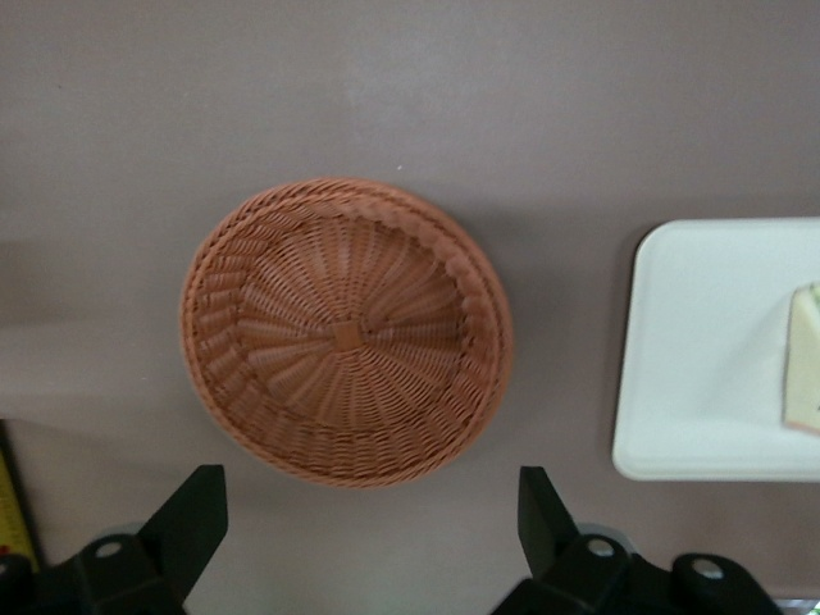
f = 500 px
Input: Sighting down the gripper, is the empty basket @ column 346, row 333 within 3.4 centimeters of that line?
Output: No.
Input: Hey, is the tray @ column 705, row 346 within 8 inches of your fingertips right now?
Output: No.
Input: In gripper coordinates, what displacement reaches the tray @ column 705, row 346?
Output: 29.2 centimeters right, then 3.0 centimeters down, then 30.5 centimeters forward.
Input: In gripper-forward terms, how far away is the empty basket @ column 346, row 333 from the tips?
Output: Around 31.2 centimeters.
